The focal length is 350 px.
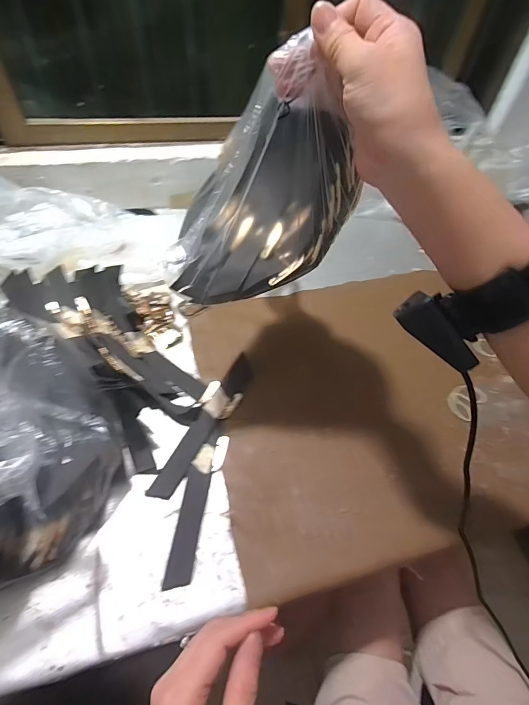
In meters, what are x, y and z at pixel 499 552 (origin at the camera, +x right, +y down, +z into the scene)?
(0.692, 0.591, 1.036)

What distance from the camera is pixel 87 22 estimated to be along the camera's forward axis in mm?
675

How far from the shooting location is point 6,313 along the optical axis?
0.39m

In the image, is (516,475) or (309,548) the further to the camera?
(516,475)

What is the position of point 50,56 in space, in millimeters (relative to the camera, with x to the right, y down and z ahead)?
(-435, -602, 713)

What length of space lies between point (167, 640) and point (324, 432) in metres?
0.29

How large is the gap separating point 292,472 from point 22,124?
81.3 centimetres

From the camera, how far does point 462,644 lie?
1.614 ft

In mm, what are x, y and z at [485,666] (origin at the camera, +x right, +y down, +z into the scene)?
(299, 425, 475)

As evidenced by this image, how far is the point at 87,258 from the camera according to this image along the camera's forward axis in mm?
654

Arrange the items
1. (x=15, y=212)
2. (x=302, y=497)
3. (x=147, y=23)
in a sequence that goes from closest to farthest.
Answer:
(x=302, y=497), (x=15, y=212), (x=147, y=23)

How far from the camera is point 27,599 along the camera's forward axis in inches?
14.15

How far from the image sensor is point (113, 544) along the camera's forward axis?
0.39 m

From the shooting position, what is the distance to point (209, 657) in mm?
236

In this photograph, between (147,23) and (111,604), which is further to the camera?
(147,23)

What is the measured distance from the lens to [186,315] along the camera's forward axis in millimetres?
615

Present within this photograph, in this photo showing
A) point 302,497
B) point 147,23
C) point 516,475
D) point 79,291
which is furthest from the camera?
point 147,23

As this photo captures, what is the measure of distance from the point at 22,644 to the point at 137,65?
98.2 cm

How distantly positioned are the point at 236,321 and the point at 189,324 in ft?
0.27

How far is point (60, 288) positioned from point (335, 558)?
21.04 inches

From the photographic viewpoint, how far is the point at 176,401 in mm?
512

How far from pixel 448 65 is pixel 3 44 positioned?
0.97 m

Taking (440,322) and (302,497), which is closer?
(440,322)
